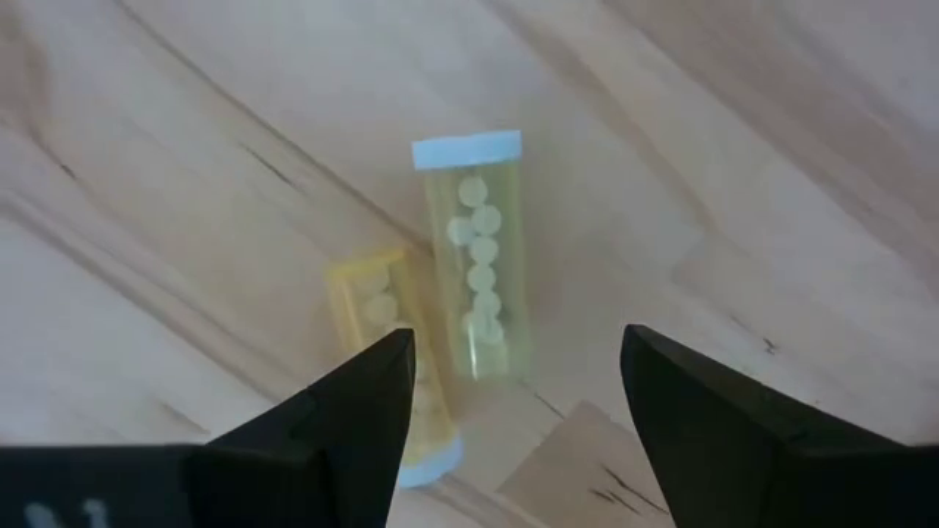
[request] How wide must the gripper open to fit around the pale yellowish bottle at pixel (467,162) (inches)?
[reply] 1.0 in
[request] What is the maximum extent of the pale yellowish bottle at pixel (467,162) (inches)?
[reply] 2.7 in
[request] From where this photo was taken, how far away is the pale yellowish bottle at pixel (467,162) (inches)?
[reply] 4.7 in
